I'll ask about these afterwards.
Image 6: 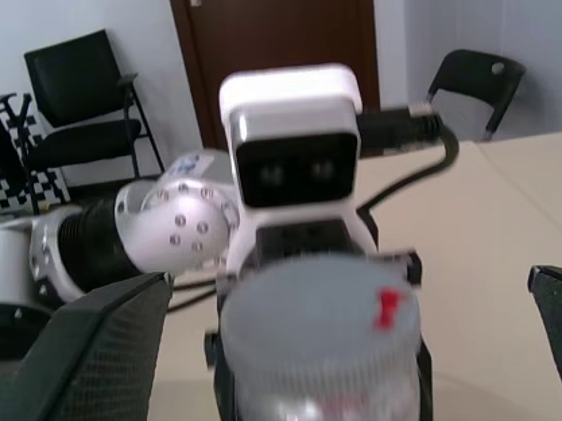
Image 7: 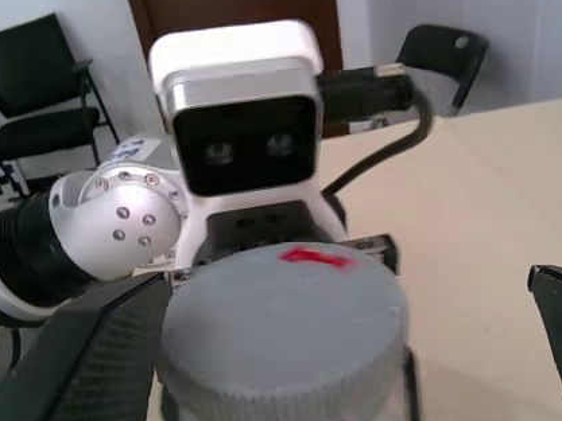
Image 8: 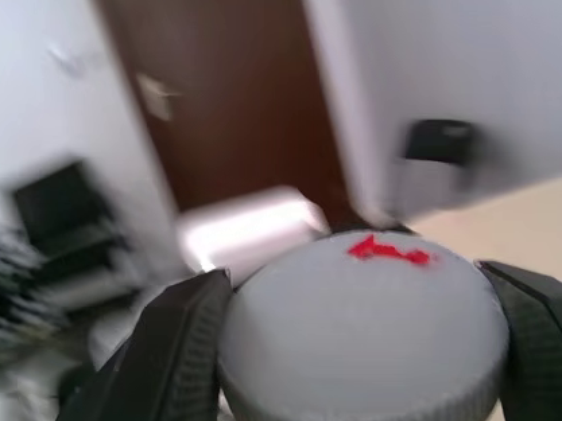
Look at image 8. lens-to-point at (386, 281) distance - 9.5 centimeters.
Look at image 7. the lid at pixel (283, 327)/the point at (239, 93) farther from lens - The point at (239, 93).
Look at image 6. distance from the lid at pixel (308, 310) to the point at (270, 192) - 8.3 centimeters.
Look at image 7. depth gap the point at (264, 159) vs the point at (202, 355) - 7.4 centimeters.
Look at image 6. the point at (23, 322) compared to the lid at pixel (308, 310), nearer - The lid at pixel (308, 310).
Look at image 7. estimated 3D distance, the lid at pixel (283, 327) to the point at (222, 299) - 1.8 centimeters.
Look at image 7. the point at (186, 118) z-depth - 14.7 centimeters.
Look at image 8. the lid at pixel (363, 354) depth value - 8.2 centimeters.
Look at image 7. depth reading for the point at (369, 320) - 9.8 centimeters.
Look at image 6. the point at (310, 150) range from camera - 17.5 centimeters.
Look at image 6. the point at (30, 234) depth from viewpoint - 31.6 centimeters.
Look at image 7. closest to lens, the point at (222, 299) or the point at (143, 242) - The point at (222, 299).
